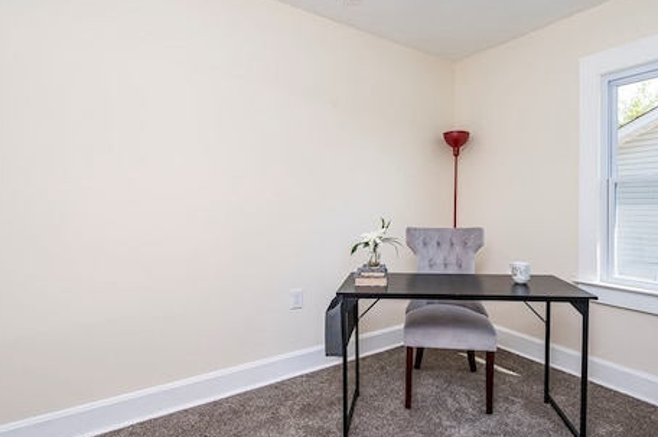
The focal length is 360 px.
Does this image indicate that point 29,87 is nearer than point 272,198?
Yes

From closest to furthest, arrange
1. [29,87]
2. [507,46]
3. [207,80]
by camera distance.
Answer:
[29,87] < [207,80] < [507,46]

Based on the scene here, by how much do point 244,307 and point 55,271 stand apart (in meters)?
0.93

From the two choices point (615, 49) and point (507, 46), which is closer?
point (615, 49)

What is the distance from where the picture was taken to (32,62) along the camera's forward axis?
185cm

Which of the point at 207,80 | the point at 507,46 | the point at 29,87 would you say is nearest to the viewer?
the point at 29,87

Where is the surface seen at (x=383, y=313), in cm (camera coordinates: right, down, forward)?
(46, 75, 284)

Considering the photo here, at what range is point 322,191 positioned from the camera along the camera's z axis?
257cm

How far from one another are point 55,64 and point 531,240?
3.01 metres

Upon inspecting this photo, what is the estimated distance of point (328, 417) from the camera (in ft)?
6.42

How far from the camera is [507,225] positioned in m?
2.69

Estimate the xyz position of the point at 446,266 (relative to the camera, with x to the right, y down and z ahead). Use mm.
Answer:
(838, 331, 2416)

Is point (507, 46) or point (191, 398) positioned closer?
point (191, 398)

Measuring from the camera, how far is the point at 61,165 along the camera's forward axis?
1916 millimetres

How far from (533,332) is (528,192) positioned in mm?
1044

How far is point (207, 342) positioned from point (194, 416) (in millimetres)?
373

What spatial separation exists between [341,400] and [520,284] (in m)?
1.21

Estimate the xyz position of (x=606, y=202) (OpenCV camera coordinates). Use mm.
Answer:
(1814, -103, 2078)

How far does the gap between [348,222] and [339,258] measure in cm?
27

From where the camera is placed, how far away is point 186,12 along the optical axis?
213 centimetres

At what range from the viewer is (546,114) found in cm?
239

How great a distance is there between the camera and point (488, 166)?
2829 millimetres

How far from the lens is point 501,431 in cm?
171
